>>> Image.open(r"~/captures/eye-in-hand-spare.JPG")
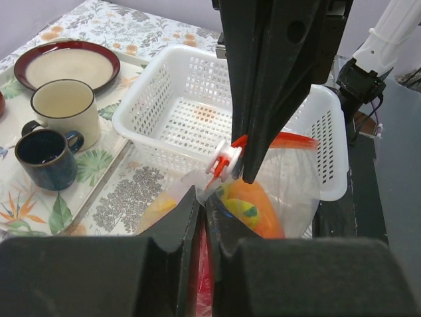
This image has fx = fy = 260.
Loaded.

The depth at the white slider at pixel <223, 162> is 14 cm.
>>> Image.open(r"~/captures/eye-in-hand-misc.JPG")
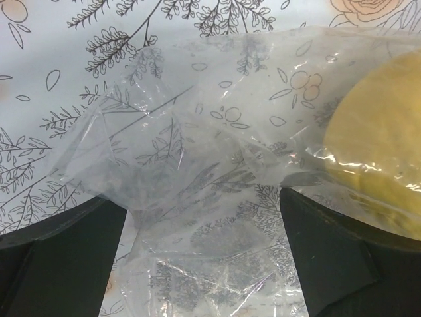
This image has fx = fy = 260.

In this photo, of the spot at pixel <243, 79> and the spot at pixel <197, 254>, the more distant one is the spot at pixel <197, 254>.
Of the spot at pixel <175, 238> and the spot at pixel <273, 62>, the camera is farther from the spot at pixel <175, 238>.
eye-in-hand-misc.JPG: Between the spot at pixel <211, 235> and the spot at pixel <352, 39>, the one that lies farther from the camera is the spot at pixel <211, 235>.
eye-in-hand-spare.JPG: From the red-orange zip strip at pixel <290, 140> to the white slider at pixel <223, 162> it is 8 cm.
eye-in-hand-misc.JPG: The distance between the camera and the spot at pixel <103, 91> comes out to 12 cm.
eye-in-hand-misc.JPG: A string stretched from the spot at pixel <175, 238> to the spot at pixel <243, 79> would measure 11 cm.
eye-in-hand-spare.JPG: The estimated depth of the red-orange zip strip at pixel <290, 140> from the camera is 20 cm.
